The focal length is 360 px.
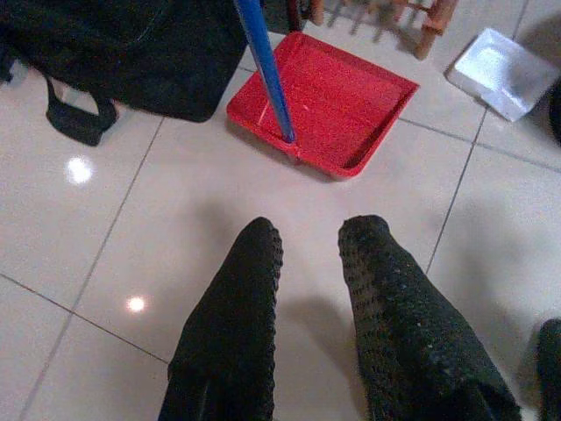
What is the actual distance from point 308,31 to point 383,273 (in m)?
0.691

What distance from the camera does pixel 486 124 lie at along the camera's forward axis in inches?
23.79

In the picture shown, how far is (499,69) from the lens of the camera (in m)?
0.607

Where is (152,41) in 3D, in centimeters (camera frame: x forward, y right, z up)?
(48.7, -18.3, 23.8)

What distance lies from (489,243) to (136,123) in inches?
26.26

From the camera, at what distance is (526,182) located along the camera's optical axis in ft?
1.910

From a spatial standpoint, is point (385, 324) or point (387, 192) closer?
point (385, 324)

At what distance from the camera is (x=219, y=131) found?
649 millimetres

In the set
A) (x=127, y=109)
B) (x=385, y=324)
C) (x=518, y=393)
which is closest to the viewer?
(x=385, y=324)

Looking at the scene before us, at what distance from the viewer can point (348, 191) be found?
1.994 ft

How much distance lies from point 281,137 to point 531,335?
49.2 cm

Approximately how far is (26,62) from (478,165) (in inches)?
34.06

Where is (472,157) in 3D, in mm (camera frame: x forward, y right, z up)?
(599, 324, 94)

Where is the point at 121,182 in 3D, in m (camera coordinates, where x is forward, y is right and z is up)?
(0.667, -0.309, 0.056)

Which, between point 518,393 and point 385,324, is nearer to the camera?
point 385,324

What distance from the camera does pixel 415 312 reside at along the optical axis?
0.202ft

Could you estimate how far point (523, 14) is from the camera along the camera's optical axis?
61.4cm

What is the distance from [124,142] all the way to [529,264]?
2.438 feet

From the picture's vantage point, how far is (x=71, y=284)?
64.2cm

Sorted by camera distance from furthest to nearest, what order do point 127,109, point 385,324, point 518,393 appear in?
point 127,109, point 518,393, point 385,324

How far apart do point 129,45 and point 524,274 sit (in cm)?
68.2

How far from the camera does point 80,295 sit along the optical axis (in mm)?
636
